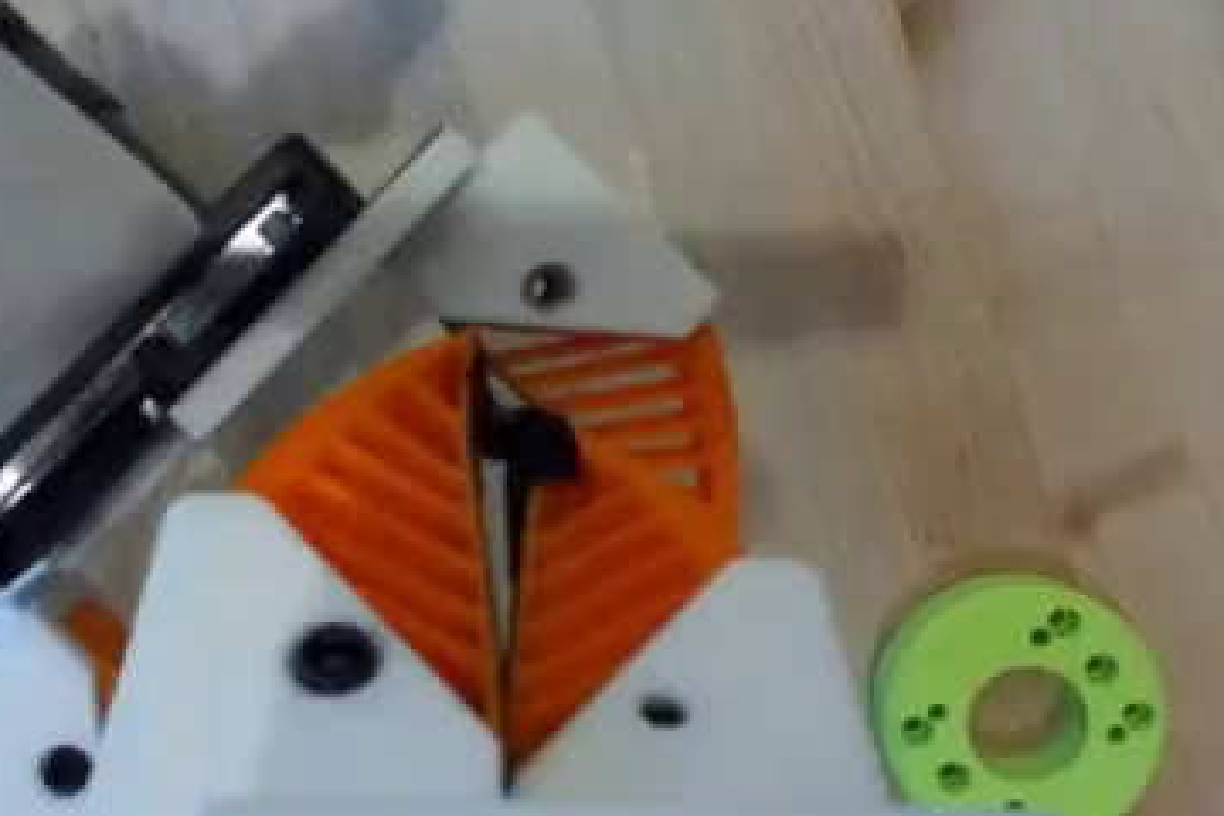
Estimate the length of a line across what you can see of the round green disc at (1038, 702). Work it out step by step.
Actual span ≈ 9.0 cm
Endpoints: (874, 667), (1163, 730)
Span in the image = √((1163 - 874)² + (730 - 667)²) = 296 px
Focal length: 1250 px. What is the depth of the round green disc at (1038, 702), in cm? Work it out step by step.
Depth = focal length × actual span / span in the image = 1250 × 9.0 / 296 = 38.0 cm
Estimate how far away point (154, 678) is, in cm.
13.4
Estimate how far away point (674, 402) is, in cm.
24.1
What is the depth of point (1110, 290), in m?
0.40
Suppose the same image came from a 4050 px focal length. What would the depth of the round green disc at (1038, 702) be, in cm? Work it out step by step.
Depth = focal length × actual span / span in the image = 4050 × 9.0 / 296 = 123.1 cm
